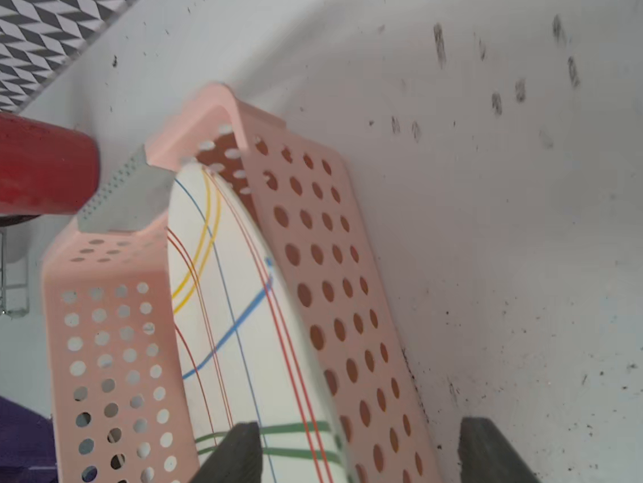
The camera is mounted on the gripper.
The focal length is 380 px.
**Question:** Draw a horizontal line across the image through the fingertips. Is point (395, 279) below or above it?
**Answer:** above

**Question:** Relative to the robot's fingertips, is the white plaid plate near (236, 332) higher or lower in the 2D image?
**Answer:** higher

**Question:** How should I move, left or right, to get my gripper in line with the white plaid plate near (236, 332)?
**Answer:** left

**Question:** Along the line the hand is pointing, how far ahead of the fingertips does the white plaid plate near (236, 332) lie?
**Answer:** ~52 mm

